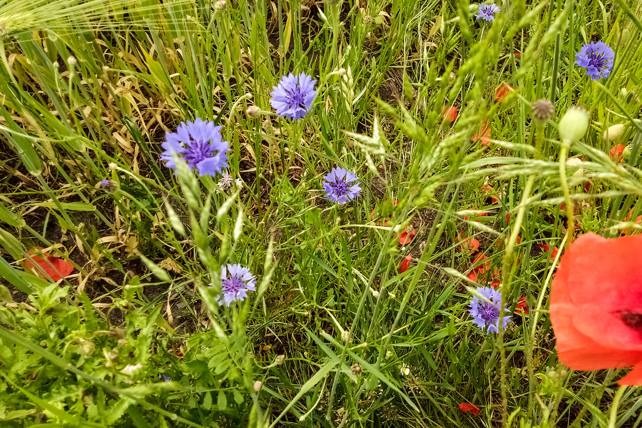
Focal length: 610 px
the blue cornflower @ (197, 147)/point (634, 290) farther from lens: The blue cornflower @ (197, 147).
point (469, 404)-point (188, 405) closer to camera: Point (188, 405).
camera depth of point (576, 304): 20.8cm.
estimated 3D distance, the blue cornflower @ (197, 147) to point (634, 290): 22.1cm.
